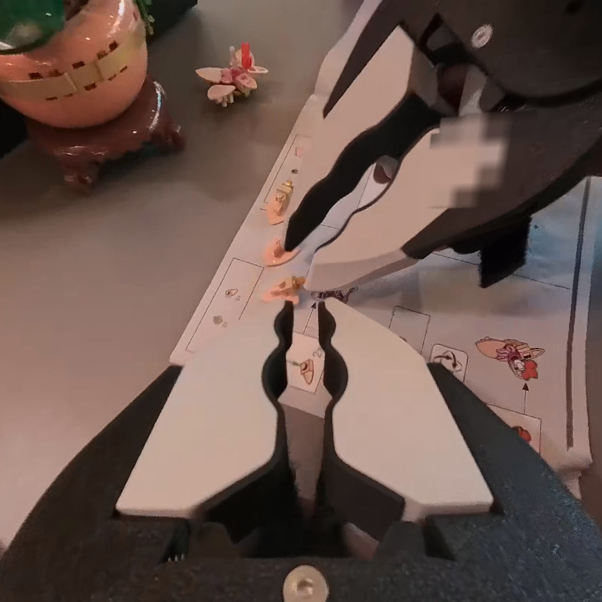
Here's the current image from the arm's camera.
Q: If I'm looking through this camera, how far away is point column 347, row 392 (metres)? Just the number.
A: 0.086
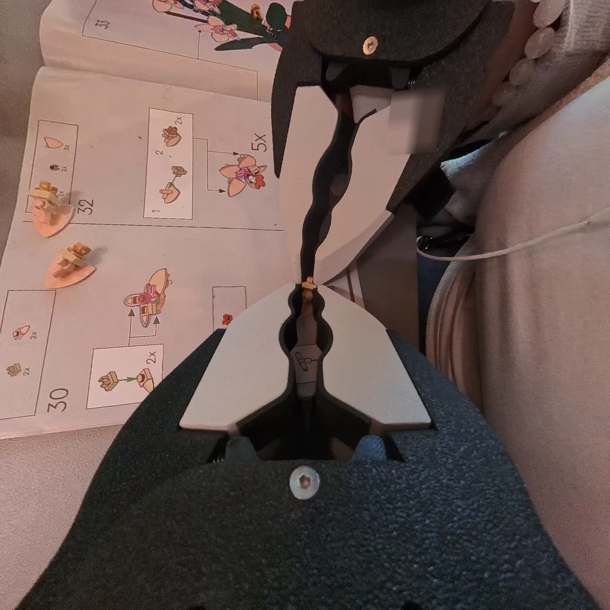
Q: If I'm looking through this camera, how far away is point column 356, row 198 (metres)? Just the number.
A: 0.118
